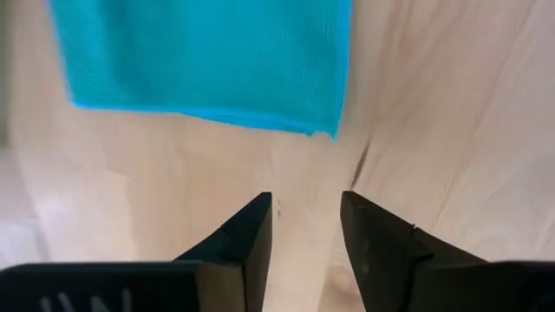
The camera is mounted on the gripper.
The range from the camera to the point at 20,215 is 9.3 in.
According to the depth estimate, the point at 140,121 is 6.4 in from the camera.
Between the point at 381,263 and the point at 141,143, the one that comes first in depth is the point at 381,263.
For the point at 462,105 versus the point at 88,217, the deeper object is the point at 88,217.
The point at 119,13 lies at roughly 5.4 in from the camera.
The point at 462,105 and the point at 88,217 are 9.9 in apart.
